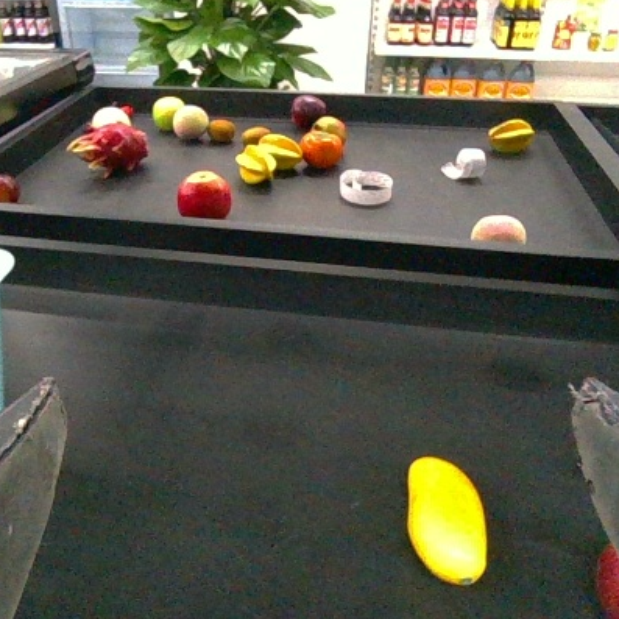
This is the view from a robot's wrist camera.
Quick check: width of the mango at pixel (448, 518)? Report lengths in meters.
0.065

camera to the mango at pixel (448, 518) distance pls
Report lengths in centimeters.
51.5

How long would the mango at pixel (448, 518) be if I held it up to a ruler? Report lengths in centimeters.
10.6

